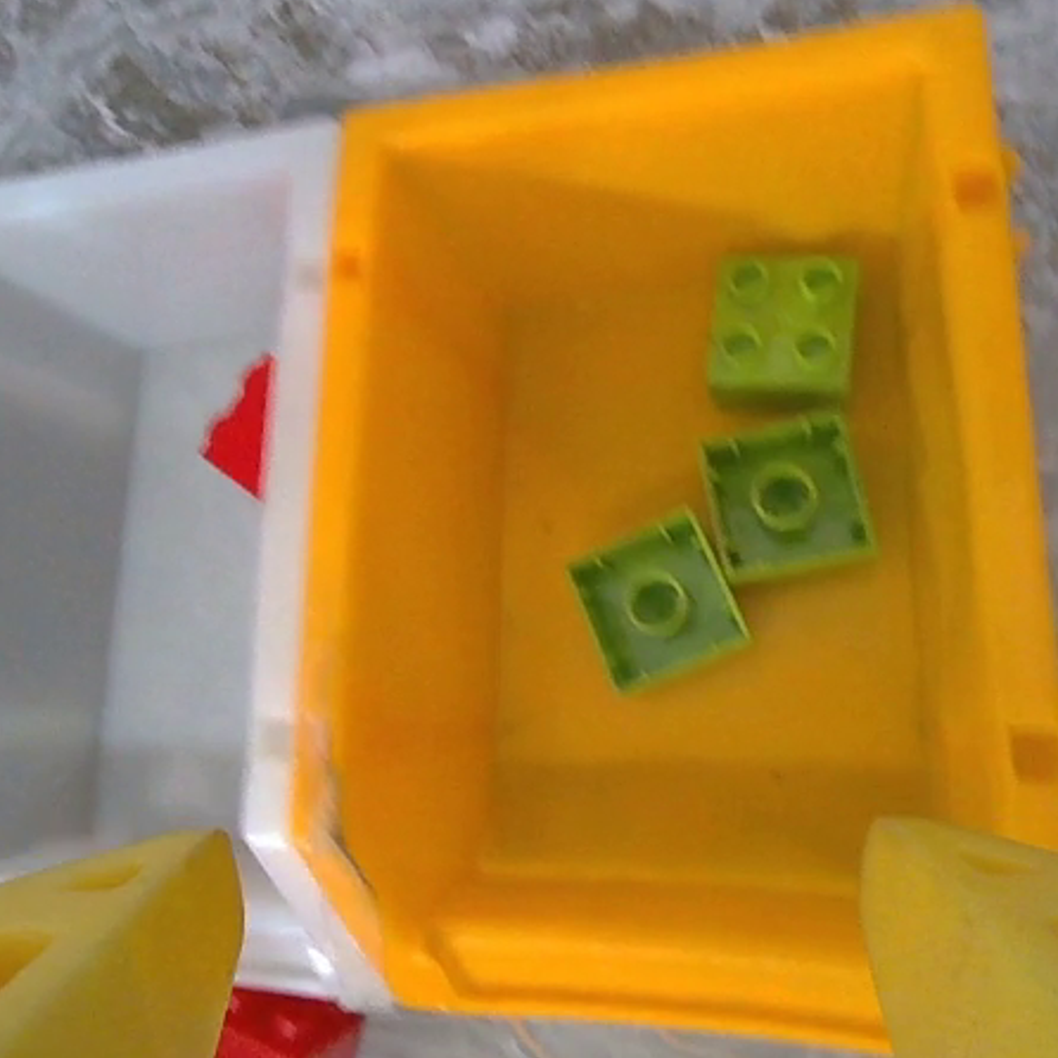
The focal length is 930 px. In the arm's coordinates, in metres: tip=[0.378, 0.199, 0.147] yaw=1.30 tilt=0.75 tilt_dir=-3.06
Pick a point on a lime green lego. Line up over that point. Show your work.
Lime green lego: pixel (660, 606)
Spot straight below the gripper: (724, 805)
Gap right in the picture: about -0.008 m
Gap up in the picture: about 0.043 m
Picture right, in the arm's axes = (cos(yaw), sin(yaw)) = (cos(1.30), sin(1.30)) = (0.267, 0.964)
Picture up, in the arm's axes = (-sin(yaw), cos(yaw)) = (-0.964, 0.267)
Move = gap right * picture right + gap up * picture up = -0.008 * (0.267, 0.964) + 0.043 * (-0.964, 0.267) = (-0.044, 0.004) m
New position = tip + move = (0.378, 0.199) + (-0.044, 0.004) = (0.334, 0.203) m
Distance to move = sqrt((-0.044)^2 + 0.004^2) = 0.044 m
Already lined up (within 0.02 m)? 0.044 >= 0.02, so no
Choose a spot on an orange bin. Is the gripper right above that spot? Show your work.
Orange bin: pixel (532, 838)
Spot straight below the gripper: (724, 805)
Gap right in the picture: about -0.046 m
Gap up in the picture: about -0.007 m
Picture right, in the arm's axes = (cos(yaw), sin(yaw)) = (cos(1.30), sin(1.30)) = (0.267, 0.964)
Picture up, in the arm's axes = (-sin(yaw), cos(yaw)) = (-0.964, 0.267)
Move = gap right * picture right + gap up * picture up = -0.046 * (0.267, 0.964) + (-0.007) * (-0.964, 0.267) = (-0.006, -0.046) m
New position = tip + move = (0.378, 0.199) + (-0.006, -0.046) = (0.372, 0.153) m
Distance to move = sqrt((-0.006)^2 + (-0.046)^2) = 0.046 m
Lined up (within 0.02 m)? 0.046 >= 0.02, so no
